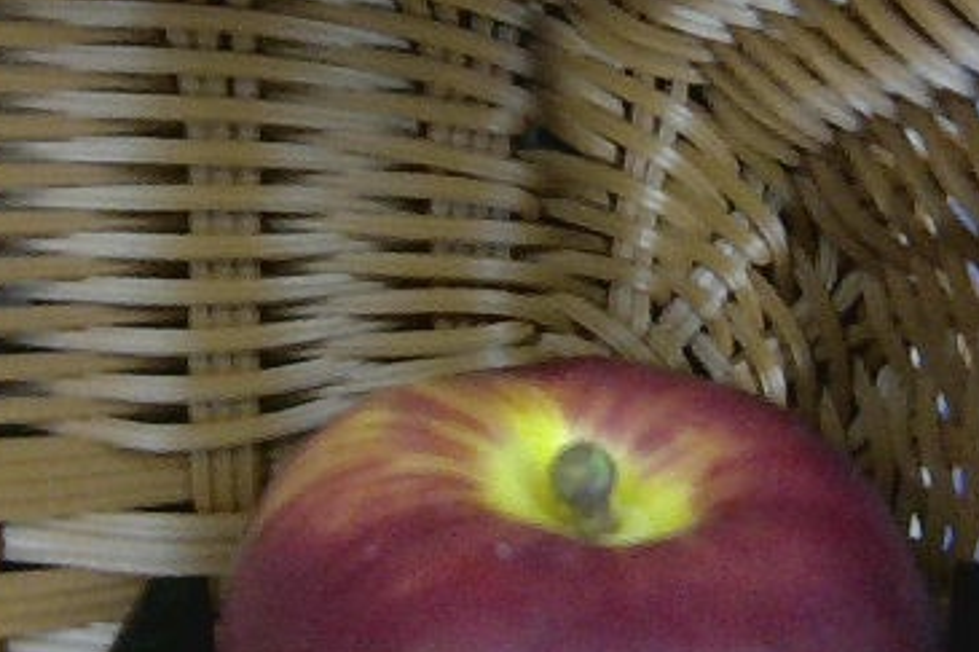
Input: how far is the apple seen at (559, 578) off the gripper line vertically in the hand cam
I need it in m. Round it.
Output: 0.02 up
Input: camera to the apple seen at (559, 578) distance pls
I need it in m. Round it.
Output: 0.12
